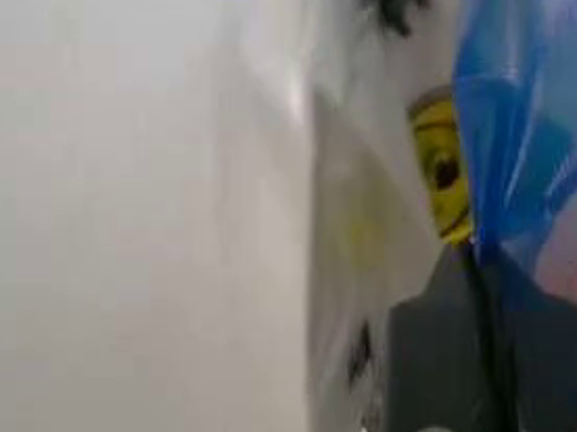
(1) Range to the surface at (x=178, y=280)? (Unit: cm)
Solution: 37.5
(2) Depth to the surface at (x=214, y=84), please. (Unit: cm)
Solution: 36.9
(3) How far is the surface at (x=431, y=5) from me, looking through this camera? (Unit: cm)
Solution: 37.8
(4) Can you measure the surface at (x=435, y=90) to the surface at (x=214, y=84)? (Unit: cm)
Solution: 12.3
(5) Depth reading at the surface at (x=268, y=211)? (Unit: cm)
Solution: 38.1
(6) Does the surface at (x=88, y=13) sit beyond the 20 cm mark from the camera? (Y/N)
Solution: Y
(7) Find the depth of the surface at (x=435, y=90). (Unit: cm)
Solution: 38.8
